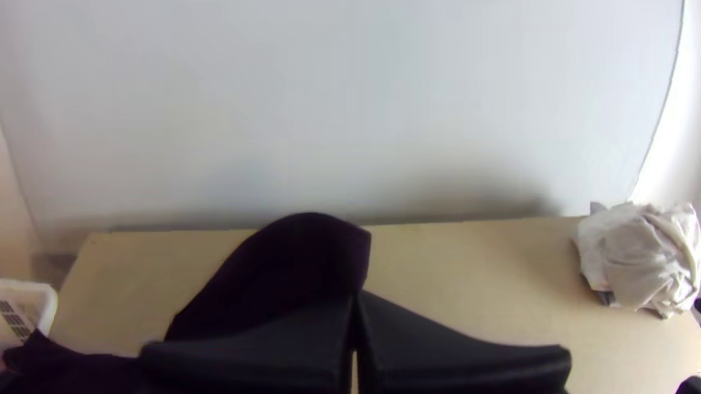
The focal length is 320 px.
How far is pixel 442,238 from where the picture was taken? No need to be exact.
roughly 52 cm
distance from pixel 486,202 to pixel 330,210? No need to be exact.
roughly 37 cm
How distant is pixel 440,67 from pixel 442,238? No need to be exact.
roughly 30 cm
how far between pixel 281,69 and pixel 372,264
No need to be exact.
roughly 34 cm
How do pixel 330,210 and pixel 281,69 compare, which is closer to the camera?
pixel 281,69
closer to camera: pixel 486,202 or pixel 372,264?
pixel 372,264
